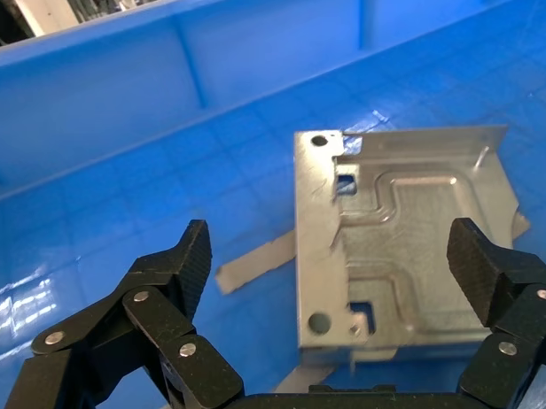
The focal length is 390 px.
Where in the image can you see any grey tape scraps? 254,262
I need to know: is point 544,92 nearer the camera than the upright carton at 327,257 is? There isn't an upright carton in this view.
